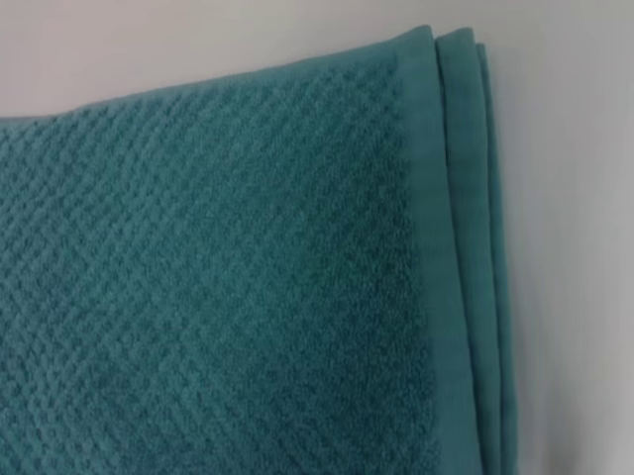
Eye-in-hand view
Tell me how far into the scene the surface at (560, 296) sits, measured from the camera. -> 22.0 cm
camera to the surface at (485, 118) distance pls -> 23.0 cm
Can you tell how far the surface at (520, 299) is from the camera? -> 22.2 cm
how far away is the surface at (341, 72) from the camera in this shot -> 23.6 cm
